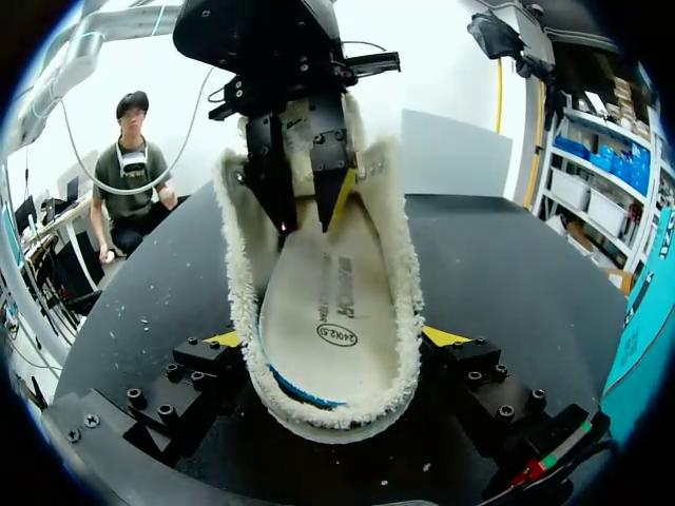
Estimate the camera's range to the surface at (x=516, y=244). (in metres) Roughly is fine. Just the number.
0.22

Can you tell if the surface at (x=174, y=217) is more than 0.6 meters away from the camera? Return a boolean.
False

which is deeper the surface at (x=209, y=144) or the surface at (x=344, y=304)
surface at (x=209, y=144)

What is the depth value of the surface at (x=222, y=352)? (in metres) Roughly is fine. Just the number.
0.07

